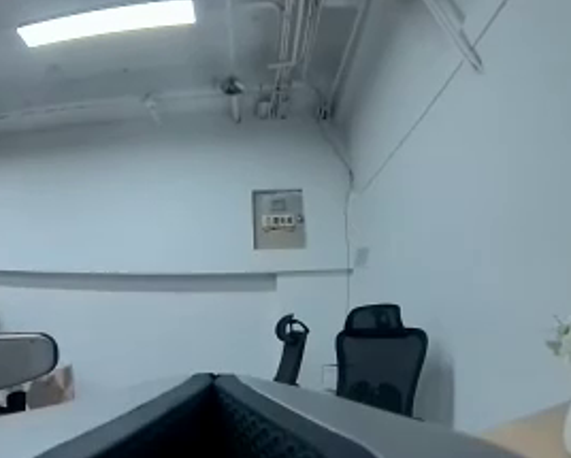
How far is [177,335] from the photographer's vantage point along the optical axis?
2.59 meters

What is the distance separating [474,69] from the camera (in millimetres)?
1275

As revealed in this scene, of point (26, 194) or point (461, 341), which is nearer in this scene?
point (461, 341)

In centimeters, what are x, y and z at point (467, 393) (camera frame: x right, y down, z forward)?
(91.1, 78.5, 142.6)

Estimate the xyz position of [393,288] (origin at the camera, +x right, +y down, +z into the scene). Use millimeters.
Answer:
(775, 423, 2289)

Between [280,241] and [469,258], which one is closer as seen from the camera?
[469,258]

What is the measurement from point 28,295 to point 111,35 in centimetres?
257.4

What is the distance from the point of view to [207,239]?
9.075ft

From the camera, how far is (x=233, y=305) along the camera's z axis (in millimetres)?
2712

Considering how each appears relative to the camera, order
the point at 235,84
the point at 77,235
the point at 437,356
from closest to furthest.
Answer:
the point at 437,356 → the point at 235,84 → the point at 77,235

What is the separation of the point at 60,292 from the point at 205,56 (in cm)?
259.1

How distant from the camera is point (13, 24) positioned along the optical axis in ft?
5.81

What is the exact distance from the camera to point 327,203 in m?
2.97

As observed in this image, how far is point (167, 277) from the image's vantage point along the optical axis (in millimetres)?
2690

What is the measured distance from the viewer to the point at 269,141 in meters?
3.07

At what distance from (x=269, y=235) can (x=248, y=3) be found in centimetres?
187.8

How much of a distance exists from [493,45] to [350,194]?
75.19 inches

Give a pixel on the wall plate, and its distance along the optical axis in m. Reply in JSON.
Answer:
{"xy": [280, 218], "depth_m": 2.902}
